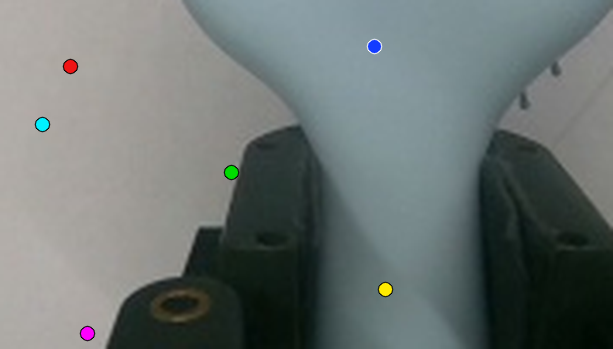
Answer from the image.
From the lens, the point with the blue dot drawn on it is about 9cm away.
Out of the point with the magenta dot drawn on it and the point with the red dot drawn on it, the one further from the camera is the point with the red dot drawn on it.
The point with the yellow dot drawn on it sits 9cm from the camera.
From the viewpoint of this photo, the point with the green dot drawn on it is 19cm away.
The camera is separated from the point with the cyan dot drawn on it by 21cm.
